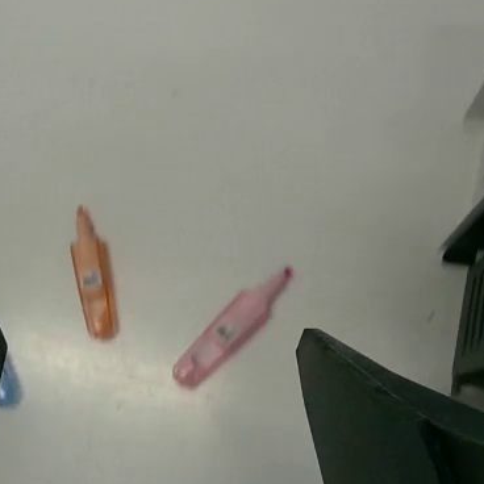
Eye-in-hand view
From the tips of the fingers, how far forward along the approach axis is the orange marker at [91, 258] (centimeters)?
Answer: around 19.5 cm
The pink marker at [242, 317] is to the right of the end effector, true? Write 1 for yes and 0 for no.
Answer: 1
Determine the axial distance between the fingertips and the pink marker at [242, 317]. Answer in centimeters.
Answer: around 13.7 cm
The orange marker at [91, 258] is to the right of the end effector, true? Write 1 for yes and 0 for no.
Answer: 0
